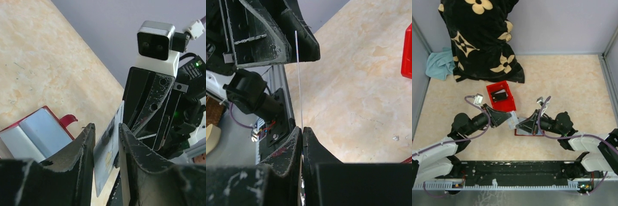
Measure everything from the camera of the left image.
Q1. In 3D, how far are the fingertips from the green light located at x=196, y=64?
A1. 21 cm.

